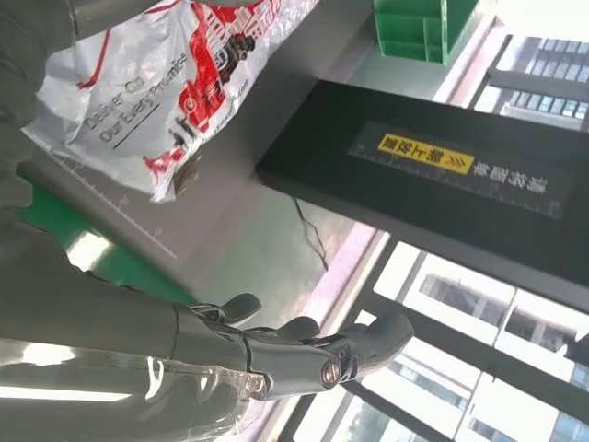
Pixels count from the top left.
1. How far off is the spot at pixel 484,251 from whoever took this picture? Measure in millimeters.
319 mm or so.
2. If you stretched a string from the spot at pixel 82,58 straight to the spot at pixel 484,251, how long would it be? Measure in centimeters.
roughly 30.9 cm
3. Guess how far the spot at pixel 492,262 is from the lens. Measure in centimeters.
The depth is 31.9 cm.
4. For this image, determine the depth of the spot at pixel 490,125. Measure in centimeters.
Close to 36.1 cm.
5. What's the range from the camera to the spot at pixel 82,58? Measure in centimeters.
Its depth is about 21.3 cm.
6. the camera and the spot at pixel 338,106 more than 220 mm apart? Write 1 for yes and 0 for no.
1
